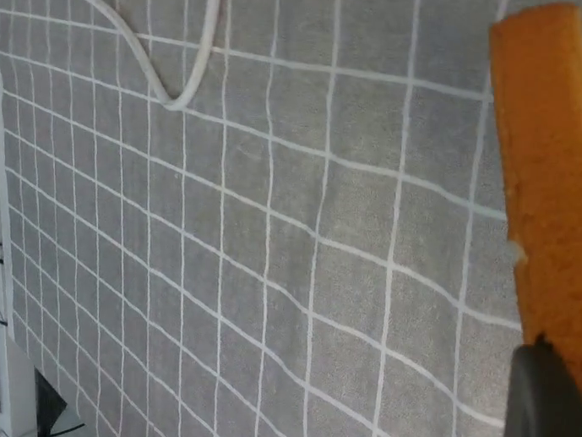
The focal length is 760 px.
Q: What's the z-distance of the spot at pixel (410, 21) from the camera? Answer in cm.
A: approx. 30.8 cm
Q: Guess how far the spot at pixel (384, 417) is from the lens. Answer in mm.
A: approx. 350 mm
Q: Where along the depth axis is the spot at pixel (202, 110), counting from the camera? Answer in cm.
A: approx. 45.9 cm
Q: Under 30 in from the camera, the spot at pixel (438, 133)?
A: yes
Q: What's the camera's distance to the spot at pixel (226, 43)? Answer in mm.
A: approx. 427 mm
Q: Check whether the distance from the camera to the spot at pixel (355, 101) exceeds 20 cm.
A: yes
